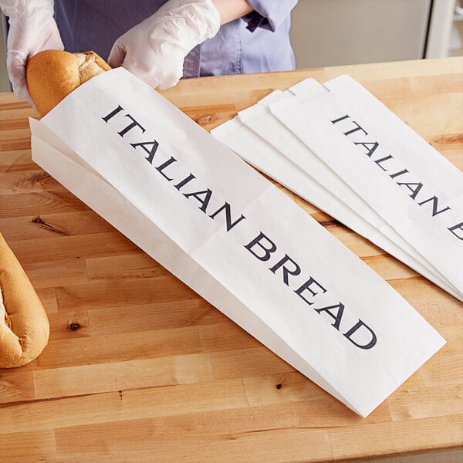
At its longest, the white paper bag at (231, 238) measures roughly 0.476m.
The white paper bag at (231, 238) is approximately 0.138m in width.
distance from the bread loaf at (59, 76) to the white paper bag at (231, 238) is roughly 0.275m
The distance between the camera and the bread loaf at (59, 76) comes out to 1.191m.
